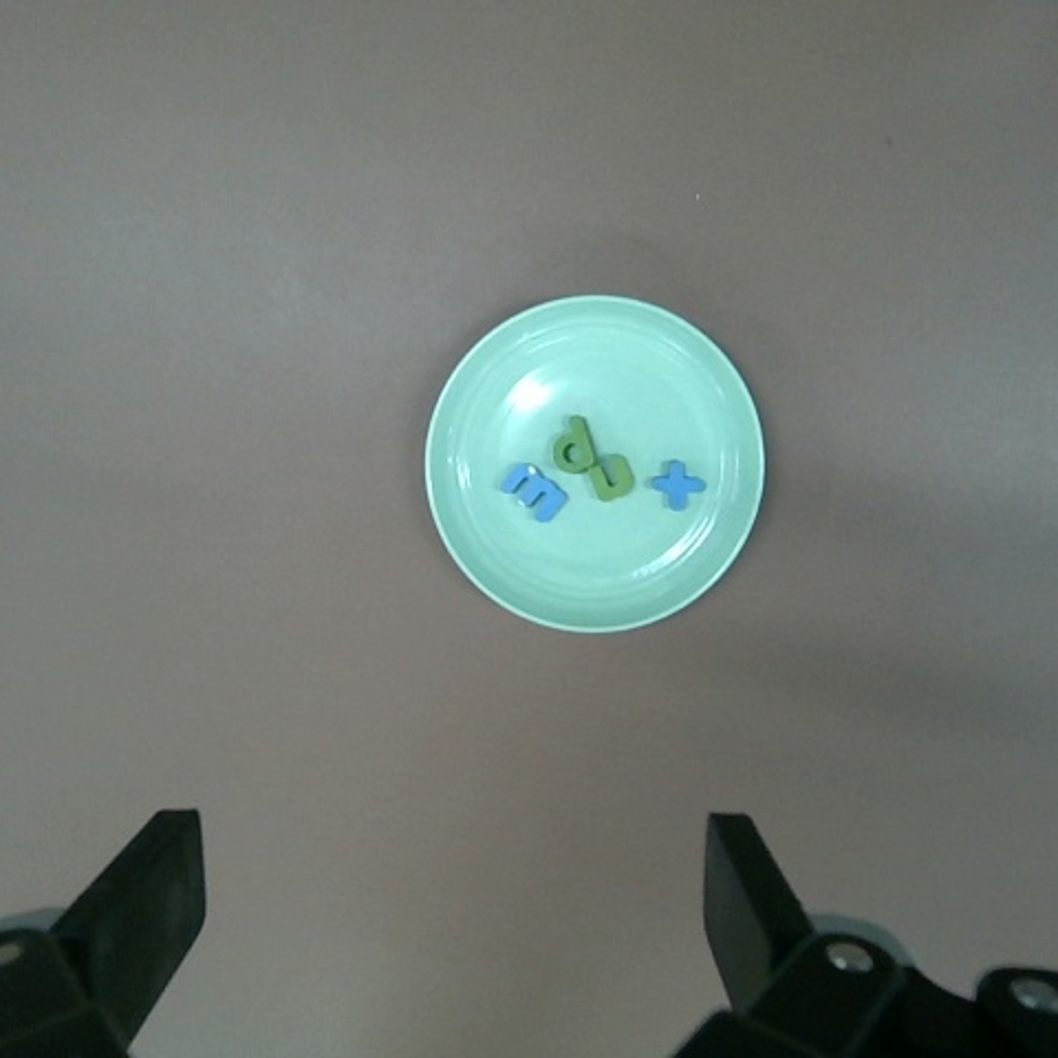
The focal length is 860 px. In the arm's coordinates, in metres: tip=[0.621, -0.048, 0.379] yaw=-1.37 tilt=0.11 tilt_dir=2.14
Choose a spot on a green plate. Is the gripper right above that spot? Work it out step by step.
Green plate: at (523, 574)
Spot straight below the gripper: (551, 560)
Offset right in the image ~ -0.018 m
Offset up in the image ~ -0.008 m
Image right, in the arm's axes = (cos(yaw), sin(yaw)) = (cos(-1.37), sin(-1.37)) = (0.199, -0.980)
Image up, in the arm's axes = (-sin(yaw), cos(yaw)) = (0.980, 0.199)
Move = offset right * image right + offset up * image up = -0.018 * (0.199, -0.980) + (-0.008) * (0.980, 0.199) = (-0.011, 0.016) m
Goal = tip + move = (0.621, -0.048) + (-0.011, 0.016) = (0.610, -0.032) m
Distance to move = sqrt((-0.011)**2 + 0.016**2) = 0.019 m
Lined up (within 0.02 m)? 0.019 < 0.02, so yes
